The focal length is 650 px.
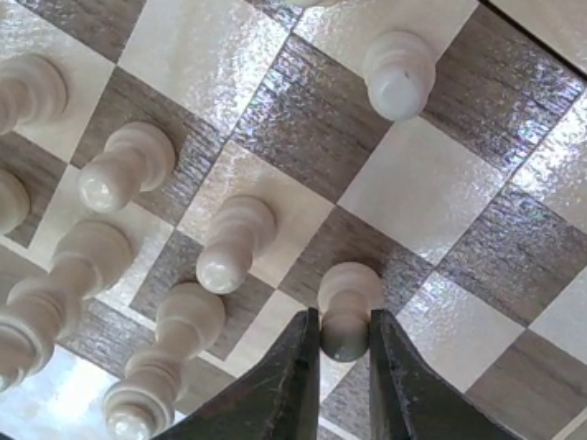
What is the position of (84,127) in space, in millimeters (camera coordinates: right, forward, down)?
(-50, 164, -22)

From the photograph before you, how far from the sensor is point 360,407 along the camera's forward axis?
0.612ft

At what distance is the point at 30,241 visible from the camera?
0.181m

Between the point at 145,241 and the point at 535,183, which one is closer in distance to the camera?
the point at 535,183

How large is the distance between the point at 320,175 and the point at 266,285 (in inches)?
1.40

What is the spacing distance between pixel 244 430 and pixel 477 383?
0.373ft

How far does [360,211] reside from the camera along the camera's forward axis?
0.161 meters

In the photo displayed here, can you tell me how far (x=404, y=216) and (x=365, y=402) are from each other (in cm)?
6.0

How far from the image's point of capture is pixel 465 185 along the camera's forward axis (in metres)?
0.154

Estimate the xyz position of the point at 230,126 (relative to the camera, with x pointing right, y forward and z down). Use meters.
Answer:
(-0.015, 0.158, -0.022)

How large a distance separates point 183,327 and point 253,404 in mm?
78

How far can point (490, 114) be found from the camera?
5.74 inches

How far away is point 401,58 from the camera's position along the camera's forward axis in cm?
12.6

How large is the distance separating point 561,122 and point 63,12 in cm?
11.7

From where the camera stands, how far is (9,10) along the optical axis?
0.510 ft

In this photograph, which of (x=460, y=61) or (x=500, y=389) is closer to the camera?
(x=460, y=61)

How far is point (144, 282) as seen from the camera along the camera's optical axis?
18.1 centimetres

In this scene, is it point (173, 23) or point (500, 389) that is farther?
point (500, 389)

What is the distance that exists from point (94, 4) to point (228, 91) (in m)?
0.035

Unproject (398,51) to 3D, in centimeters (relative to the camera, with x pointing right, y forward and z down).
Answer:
(2.2, 13.1, -3.4)

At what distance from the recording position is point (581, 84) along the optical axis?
0.139m
